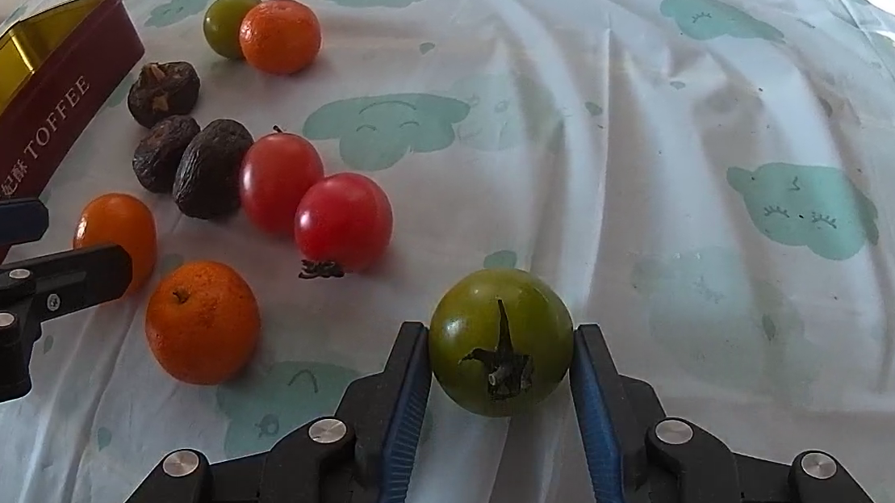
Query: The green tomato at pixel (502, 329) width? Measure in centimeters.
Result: Roughly 3.4 centimeters
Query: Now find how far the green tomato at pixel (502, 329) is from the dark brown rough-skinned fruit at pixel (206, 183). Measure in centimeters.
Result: Roughly 11.9 centimeters
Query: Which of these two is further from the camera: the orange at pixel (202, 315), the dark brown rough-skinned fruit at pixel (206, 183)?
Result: The dark brown rough-skinned fruit
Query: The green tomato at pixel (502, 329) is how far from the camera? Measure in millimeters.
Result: Roughly 105 millimeters
